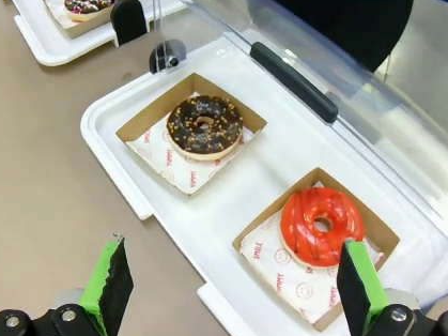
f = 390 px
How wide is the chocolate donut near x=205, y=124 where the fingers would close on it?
~0.09 metres
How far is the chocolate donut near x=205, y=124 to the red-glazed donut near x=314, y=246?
~0.20 metres
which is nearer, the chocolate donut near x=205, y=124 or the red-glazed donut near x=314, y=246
The red-glazed donut
